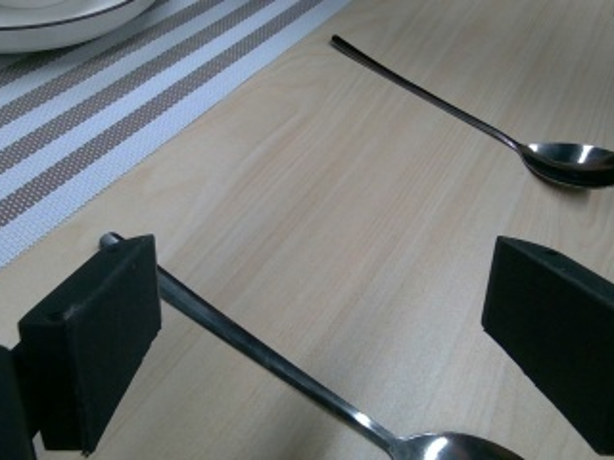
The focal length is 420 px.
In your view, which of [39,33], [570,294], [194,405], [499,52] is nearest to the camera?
[570,294]

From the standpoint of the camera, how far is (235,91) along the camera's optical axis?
0.739 ft

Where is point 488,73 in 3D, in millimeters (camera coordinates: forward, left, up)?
(283, -120, 104)

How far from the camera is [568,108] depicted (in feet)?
0.92

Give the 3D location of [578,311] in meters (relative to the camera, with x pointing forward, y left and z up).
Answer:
(0.076, -0.048, -0.014)

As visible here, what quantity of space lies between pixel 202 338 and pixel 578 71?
12.59 inches

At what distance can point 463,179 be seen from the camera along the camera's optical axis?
223 mm

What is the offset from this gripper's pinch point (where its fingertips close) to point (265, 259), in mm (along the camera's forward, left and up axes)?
(60, 22, -6)

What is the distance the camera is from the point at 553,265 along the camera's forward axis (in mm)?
82

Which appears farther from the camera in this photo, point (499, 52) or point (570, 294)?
point (499, 52)

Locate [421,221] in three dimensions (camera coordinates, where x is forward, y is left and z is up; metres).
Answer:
(0.201, -0.054, 0.004)

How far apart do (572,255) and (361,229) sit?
4.17 inches

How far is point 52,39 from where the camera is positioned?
186 mm

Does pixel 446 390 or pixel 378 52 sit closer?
pixel 446 390

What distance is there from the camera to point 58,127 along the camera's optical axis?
0.617 feet

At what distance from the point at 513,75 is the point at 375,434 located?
0.25 metres

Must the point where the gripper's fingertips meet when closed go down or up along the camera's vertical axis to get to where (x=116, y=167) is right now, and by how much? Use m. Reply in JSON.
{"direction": "up", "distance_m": 0.035}

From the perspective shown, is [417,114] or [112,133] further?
[417,114]

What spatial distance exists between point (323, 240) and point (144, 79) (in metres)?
0.13

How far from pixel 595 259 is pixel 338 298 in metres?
0.13

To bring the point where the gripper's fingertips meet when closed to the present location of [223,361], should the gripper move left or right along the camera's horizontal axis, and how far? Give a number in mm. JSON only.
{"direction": "left", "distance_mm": 34}

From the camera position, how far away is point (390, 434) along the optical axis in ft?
0.48

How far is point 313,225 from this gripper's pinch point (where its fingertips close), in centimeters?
7.5

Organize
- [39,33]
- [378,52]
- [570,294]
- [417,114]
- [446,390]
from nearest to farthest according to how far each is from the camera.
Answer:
[570,294] < [446,390] < [39,33] < [417,114] < [378,52]

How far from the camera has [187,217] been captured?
0.18 metres

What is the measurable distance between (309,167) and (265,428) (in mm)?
119

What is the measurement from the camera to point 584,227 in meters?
0.22
